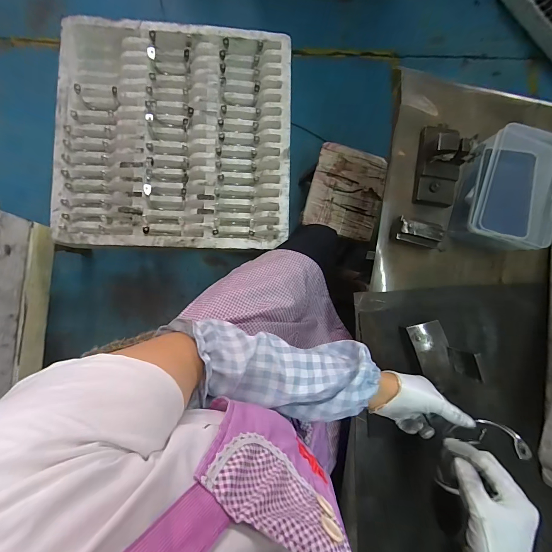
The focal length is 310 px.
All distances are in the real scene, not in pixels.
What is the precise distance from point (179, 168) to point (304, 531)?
75.1cm

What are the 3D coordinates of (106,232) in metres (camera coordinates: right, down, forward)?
(-0.403, -0.104, 0.733)

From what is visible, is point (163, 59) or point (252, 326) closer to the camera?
point (252, 326)

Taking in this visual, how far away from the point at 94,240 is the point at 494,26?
197.4 centimetres

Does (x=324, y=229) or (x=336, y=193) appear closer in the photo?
(x=324, y=229)

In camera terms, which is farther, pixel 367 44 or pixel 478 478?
pixel 367 44

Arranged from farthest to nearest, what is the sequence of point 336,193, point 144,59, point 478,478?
point 336,193 → point 144,59 → point 478,478

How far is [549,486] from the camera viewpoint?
1.684 feet

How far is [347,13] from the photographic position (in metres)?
1.316

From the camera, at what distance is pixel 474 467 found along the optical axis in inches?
13.54

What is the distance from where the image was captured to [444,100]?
55.7cm

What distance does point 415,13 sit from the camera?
134.3 centimetres

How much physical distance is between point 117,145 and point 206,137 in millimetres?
212

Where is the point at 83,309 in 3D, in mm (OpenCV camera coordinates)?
(-790, 137, 1263)

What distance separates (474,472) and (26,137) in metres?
1.936

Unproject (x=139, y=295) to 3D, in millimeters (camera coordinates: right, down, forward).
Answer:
(-571, 80, 1284)

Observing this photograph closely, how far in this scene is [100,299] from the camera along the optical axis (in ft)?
4.048

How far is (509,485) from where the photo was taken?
0.327 m

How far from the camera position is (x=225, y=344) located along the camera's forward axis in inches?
13.67

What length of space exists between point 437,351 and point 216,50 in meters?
0.843

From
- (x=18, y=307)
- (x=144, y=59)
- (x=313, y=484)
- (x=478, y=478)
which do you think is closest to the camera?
(x=313, y=484)

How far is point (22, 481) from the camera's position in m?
0.131

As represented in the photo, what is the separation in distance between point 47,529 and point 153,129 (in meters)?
0.829
